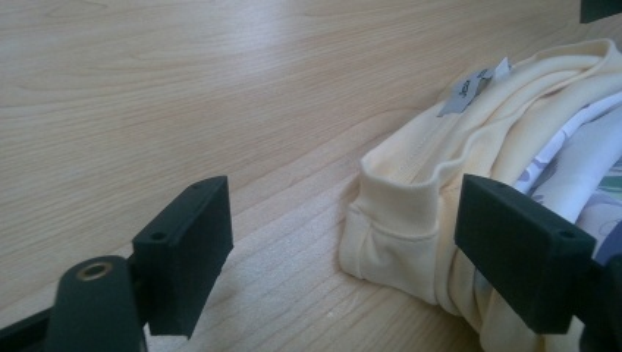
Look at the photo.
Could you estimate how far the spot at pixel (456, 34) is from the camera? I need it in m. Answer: roughly 0.254m
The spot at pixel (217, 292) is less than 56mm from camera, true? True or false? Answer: false
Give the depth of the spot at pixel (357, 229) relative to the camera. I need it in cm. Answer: roughly 13.2cm
